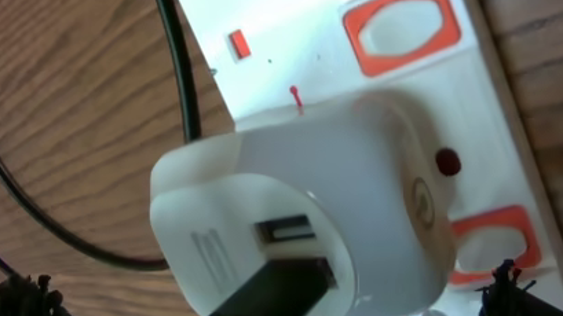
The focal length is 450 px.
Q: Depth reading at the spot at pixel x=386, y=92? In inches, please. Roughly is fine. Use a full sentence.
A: The spot at pixel x=386, y=92 has a depth from the camera of 4 in.
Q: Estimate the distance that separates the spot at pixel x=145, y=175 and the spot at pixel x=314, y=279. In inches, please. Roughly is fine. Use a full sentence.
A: The vector from the spot at pixel x=145, y=175 to the spot at pixel x=314, y=279 has a length of 5 in.
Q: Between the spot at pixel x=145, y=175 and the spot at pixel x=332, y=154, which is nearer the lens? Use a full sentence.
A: The spot at pixel x=332, y=154 and the spot at pixel x=145, y=175 differ in depth, and the closer of them is the spot at pixel x=332, y=154.
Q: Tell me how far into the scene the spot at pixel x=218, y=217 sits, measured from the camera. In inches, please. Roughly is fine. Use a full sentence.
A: The depth of the spot at pixel x=218, y=217 is 4 in.
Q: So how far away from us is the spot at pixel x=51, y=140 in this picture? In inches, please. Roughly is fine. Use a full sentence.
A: From the viewpoint of this photo, the spot at pixel x=51, y=140 is 9 in away.
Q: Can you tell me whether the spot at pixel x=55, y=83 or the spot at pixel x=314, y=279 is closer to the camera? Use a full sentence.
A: Checking the spot at pixel x=55, y=83 against the spot at pixel x=314, y=279, the one with less depth is the spot at pixel x=314, y=279.
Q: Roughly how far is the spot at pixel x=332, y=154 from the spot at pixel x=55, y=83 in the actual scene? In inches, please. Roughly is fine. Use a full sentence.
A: The actual distance between the spot at pixel x=332, y=154 and the spot at pixel x=55, y=83 is close to 7 in.
